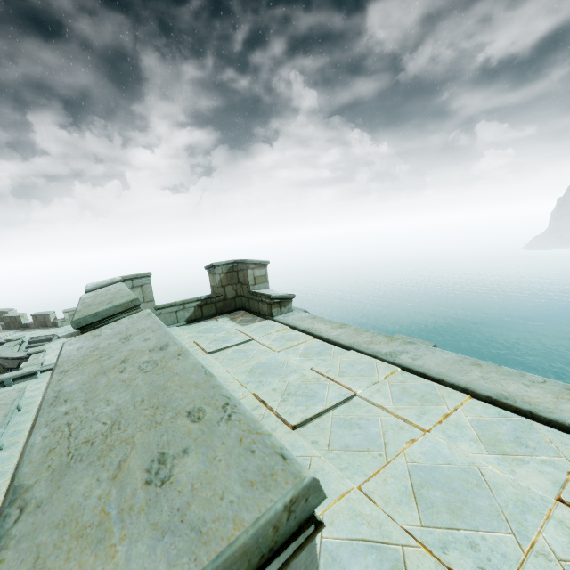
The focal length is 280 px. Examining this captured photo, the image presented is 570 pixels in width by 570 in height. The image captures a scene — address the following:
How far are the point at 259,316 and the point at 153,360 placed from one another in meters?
5.63

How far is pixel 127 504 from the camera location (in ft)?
2.09

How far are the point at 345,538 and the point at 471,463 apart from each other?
1.19m

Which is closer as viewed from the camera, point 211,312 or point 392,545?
point 392,545

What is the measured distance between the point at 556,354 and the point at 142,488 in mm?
79117

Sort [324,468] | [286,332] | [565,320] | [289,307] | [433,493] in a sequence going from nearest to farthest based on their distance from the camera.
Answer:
[433,493]
[324,468]
[286,332]
[289,307]
[565,320]

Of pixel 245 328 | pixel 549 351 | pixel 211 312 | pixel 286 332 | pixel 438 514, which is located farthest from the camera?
pixel 549 351

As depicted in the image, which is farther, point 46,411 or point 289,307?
point 289,307

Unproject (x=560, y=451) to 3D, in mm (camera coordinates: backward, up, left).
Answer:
(-2250, -1318, -2176)

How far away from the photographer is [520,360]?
6062 cm

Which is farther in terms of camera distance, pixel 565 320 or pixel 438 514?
pixel 565 320

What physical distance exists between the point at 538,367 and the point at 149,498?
74.3m

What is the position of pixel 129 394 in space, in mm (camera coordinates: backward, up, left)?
(-1110, -425, 605)

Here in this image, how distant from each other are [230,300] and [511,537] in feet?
22.0

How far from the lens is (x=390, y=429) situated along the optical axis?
2695 millimetres

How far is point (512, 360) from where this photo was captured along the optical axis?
6222cm

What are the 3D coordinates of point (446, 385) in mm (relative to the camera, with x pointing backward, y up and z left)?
(-3252, -1143, -1844)

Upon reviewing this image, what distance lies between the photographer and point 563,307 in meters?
79.9

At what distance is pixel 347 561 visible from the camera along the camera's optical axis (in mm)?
1638

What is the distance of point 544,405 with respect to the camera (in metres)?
2.69

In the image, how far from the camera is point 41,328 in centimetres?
2795

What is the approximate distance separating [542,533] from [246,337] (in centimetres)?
453

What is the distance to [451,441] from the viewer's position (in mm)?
2479
